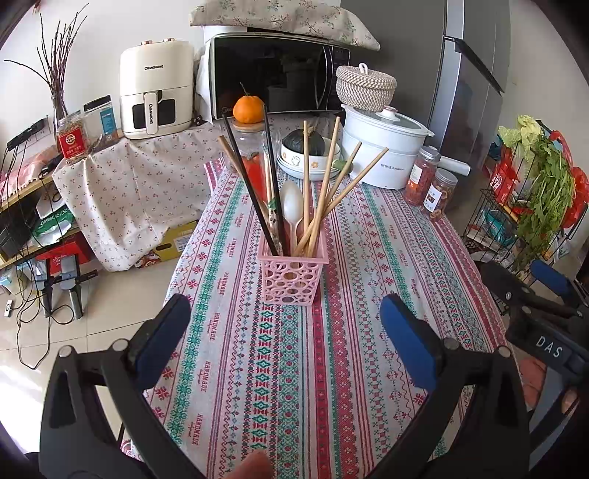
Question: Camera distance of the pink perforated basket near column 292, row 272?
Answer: Approx. 25.1 centimetres.

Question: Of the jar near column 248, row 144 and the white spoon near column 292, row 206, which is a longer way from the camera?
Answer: The jar.

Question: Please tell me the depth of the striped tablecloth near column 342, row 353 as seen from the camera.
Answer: Approx. 24.6 centimetres.

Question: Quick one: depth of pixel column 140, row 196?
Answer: Approx. 59.1 centimetres.

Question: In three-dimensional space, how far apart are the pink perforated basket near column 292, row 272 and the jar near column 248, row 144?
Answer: Approx. 37.1 centimetres.

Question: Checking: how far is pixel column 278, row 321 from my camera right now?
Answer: Approx. 28.0 centimetres.

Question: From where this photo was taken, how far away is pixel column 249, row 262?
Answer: Approx. 35.3 centimetres.

